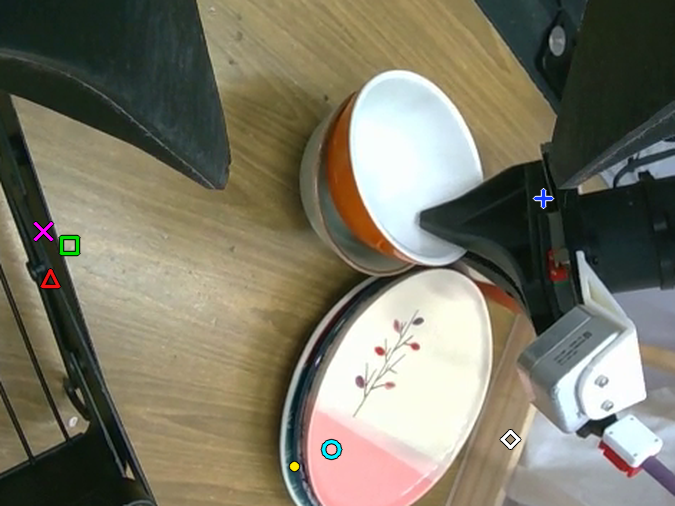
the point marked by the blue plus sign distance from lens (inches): 11.7
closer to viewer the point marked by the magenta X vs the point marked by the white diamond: point marked by the magenta X
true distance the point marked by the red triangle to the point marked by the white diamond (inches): 19.3
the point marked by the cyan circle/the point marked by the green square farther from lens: point marked by the cyan circle
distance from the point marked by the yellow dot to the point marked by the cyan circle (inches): 1.1
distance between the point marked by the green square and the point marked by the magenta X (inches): 3.3
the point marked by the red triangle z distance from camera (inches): 8.8
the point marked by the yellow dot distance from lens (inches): 15.4
